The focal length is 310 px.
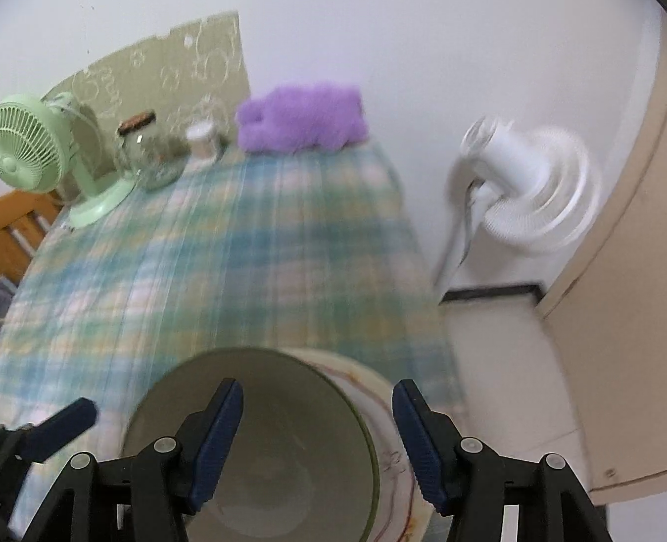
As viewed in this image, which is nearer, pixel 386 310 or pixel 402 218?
pixel 386 310

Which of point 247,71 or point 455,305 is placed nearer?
point 247,71

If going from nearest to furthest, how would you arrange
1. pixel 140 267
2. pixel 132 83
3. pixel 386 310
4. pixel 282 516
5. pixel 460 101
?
pixel 282 516 → pixel 386 310 → pixel 140 267 → pixel 132 83 → pixel 460 101

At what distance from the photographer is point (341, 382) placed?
0.681 feet

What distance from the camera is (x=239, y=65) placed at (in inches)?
17.77

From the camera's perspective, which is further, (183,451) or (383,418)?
(383,418)

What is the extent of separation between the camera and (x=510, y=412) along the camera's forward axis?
0.870m

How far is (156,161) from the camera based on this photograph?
438mm

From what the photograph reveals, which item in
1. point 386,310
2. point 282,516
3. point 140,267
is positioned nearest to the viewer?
point 282,516

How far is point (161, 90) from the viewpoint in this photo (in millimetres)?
450

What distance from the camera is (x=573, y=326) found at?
899mm

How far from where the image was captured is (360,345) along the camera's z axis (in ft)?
0.923

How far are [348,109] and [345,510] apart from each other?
21.37 inches

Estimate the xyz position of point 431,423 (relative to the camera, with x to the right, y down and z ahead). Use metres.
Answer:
(0.031, 0.046, 0.082)

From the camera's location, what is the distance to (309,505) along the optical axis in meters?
0.110

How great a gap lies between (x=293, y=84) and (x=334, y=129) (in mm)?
120

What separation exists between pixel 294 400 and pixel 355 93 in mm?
529

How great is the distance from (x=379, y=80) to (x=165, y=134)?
44.1 cm

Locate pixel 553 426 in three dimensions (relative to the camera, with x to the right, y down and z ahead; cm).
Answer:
(84.2, 54.2, 80.8)

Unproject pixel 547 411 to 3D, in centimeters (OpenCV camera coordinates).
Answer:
(82.1, 49.3, 84.9)

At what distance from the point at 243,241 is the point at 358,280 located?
0.157m

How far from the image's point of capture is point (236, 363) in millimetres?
140

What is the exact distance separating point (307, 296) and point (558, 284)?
3.753 ft
